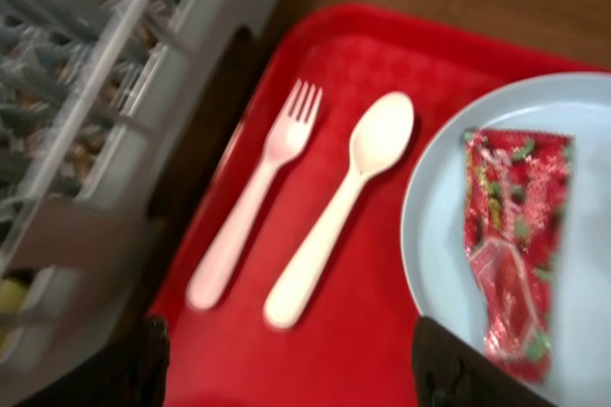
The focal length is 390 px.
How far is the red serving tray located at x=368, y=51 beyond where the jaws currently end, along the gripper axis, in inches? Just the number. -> 8.0
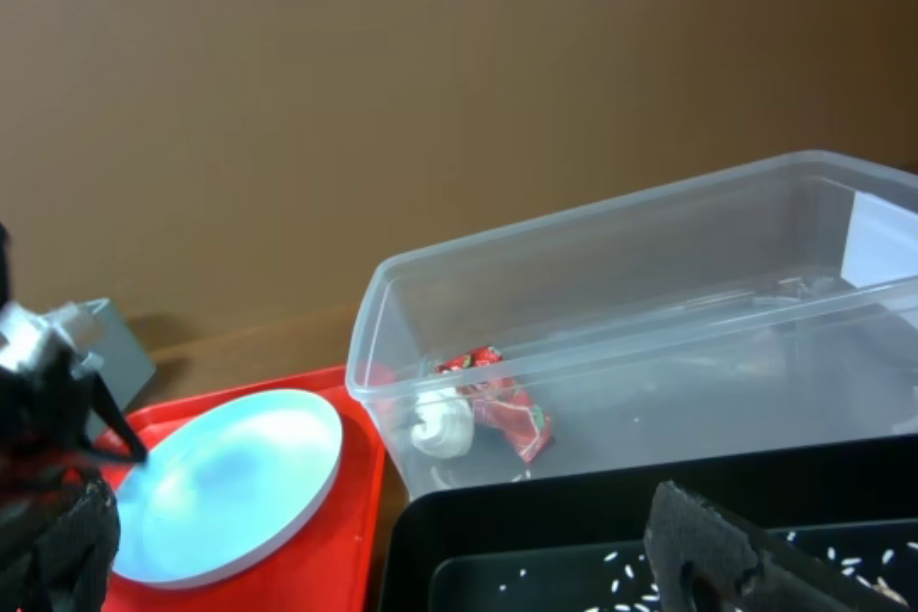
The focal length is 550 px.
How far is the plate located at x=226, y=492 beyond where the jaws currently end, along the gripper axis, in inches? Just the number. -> 9.5
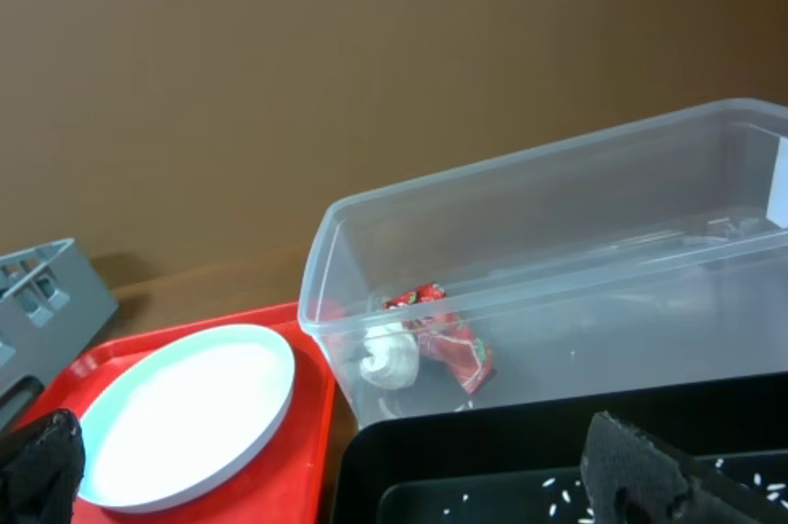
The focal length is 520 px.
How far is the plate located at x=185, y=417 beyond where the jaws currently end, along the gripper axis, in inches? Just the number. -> 9.7
